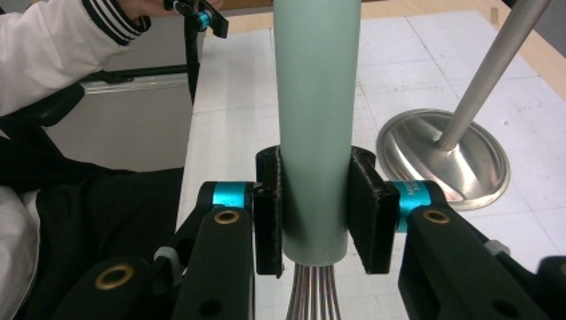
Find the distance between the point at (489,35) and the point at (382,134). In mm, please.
~299 millimetres
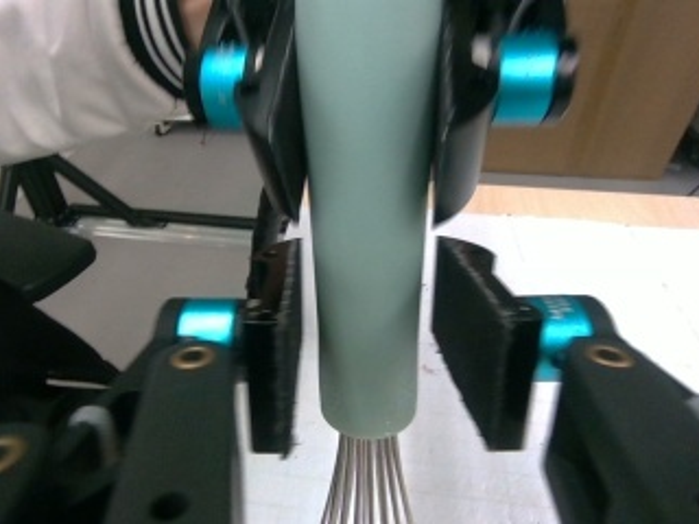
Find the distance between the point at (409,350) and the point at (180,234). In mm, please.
~1611 millimetres
